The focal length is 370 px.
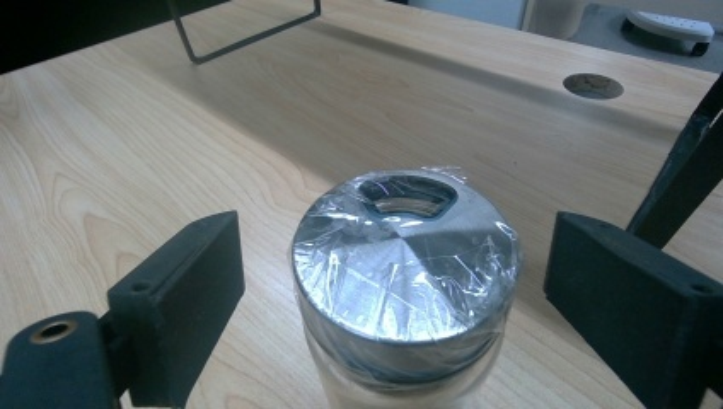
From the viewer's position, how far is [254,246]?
0.275 meters

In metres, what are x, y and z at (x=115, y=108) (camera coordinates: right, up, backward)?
(-0.290, 0.117, -0.436)

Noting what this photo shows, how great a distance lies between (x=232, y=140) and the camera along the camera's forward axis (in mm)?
380

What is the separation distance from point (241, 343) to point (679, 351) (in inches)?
8.23

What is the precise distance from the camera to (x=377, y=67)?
475mm

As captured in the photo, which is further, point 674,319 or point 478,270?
point 478,270

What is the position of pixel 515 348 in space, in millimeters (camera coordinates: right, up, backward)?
(86, -79, -205)

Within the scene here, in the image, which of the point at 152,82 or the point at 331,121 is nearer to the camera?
the point at 331,121

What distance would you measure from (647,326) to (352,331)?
0.198 ft

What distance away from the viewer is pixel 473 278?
0.097m

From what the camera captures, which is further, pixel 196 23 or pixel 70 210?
pixel 196 23

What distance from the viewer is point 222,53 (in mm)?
517

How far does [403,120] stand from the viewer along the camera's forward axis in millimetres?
384

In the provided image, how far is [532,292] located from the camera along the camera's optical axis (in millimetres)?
229

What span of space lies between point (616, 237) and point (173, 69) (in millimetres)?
558

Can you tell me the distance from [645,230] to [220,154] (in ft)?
1.110

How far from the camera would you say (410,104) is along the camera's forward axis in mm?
405

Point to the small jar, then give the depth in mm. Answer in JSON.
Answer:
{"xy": [404, 290], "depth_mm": 96}
